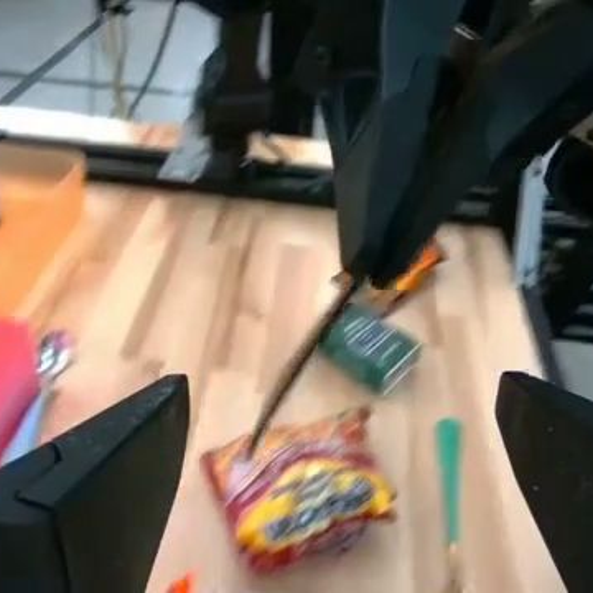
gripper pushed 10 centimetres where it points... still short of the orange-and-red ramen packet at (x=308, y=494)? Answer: Yes.
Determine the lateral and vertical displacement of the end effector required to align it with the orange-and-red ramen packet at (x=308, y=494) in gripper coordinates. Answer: Left: 0.2 centimetres and down: 19.5 centimetres.
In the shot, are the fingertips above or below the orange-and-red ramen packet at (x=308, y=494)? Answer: Above.
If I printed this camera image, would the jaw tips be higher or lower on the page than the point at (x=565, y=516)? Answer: Higher.
